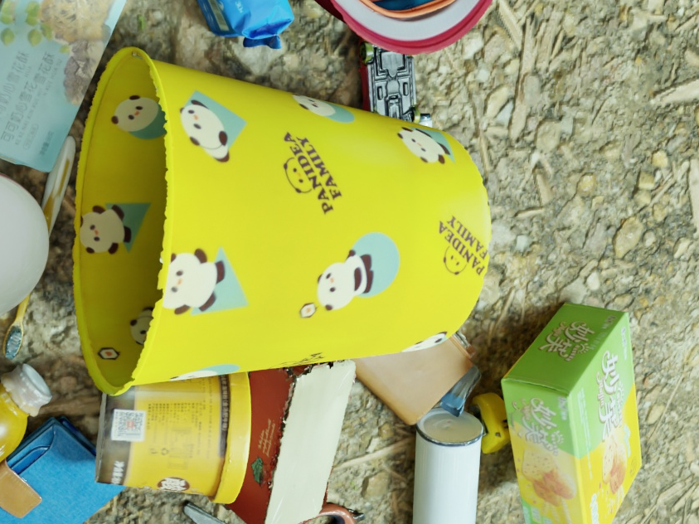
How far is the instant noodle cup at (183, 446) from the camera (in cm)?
63.7
